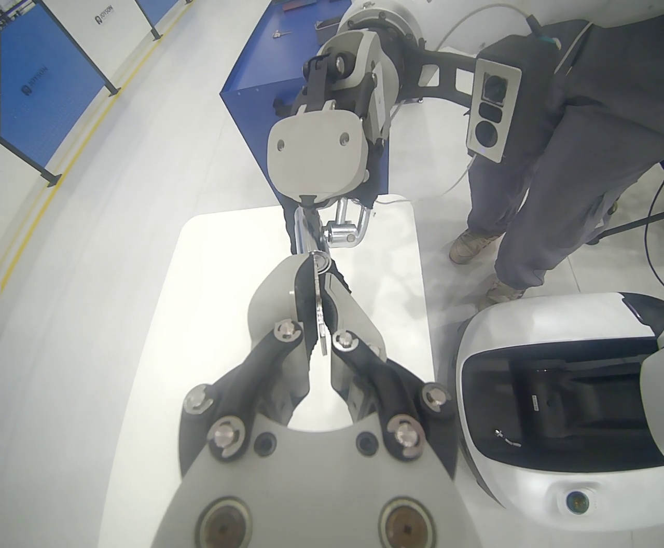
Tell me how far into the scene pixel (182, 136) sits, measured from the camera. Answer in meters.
approximately 2.06 m
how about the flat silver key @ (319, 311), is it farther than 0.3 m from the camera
no
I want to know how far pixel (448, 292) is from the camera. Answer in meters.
approximately 1.08 m
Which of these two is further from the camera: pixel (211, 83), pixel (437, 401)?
pixel (211, 83)
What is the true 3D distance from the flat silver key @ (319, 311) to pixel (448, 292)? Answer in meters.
approximately 1.11 m
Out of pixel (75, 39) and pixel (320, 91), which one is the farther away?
pixel (75, 39)
